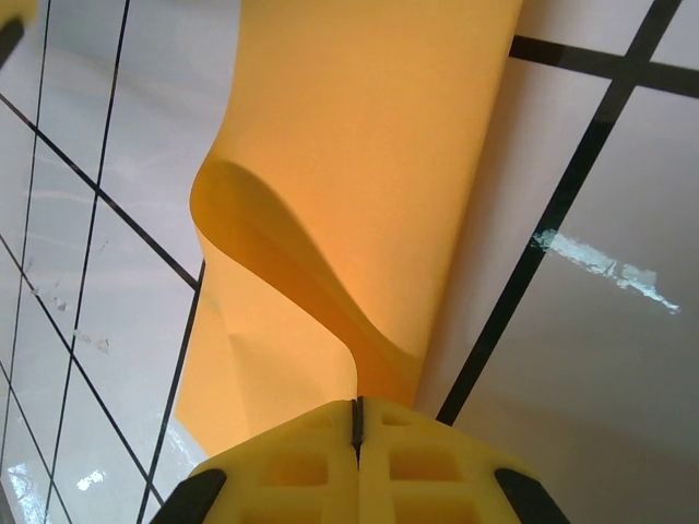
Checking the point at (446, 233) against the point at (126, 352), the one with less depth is the point at (446, 233).
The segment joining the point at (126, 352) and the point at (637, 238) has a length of 20 centimeters.
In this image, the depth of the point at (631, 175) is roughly 7 centimeters.
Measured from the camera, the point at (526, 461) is 9 centimeters away.
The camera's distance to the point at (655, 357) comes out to 7 centimeters.
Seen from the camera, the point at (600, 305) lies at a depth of 8 centimeters.
